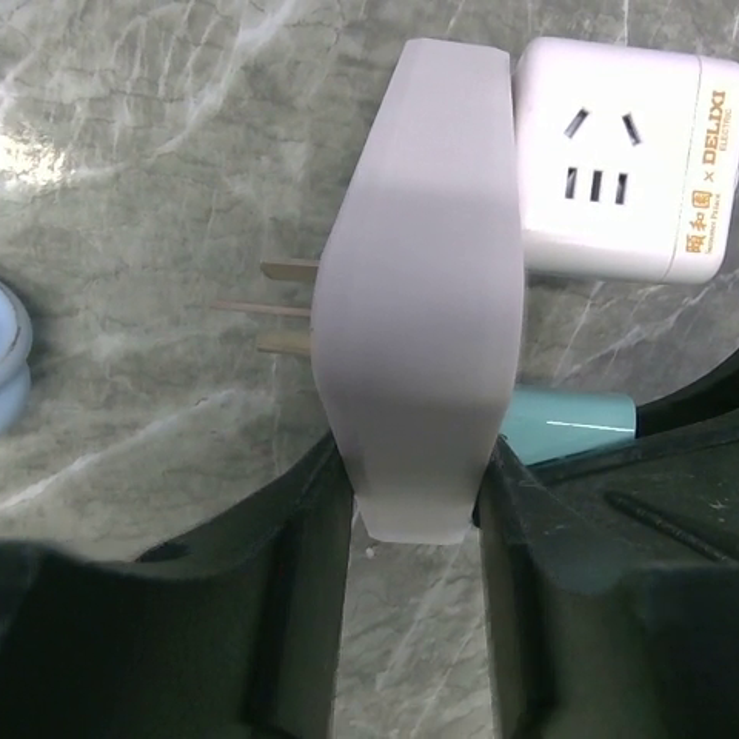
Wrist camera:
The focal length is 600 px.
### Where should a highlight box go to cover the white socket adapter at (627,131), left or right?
right

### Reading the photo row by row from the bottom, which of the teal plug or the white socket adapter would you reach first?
the teal plug

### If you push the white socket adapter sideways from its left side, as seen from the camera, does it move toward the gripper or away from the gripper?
away from the gripper

